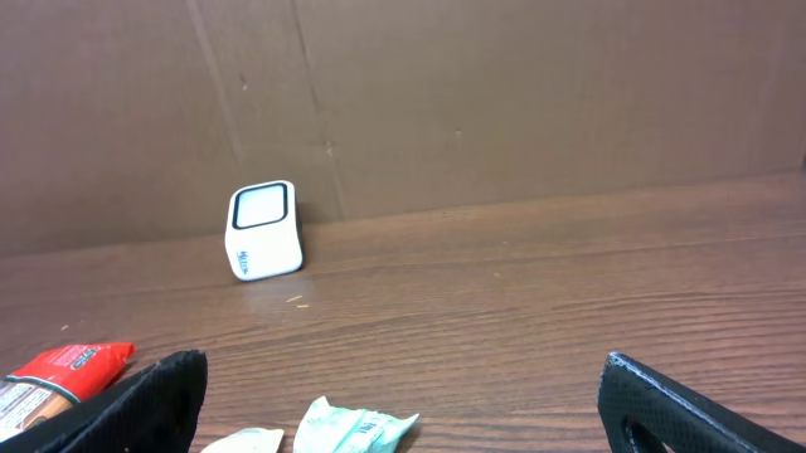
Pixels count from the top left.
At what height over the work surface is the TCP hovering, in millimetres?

186 mm

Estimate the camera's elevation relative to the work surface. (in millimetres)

257 mm

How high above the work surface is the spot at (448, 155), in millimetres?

82 mm

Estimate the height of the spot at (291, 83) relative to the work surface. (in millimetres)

216 mm

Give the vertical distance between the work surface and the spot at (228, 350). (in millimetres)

0 mm

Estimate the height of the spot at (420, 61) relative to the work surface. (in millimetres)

217 mm

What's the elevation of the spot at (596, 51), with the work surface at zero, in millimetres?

196 mm

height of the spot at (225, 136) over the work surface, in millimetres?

156 mm

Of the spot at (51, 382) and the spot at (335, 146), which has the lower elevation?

the spot at (51, 382)

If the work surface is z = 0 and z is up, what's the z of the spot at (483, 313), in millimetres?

0 mm

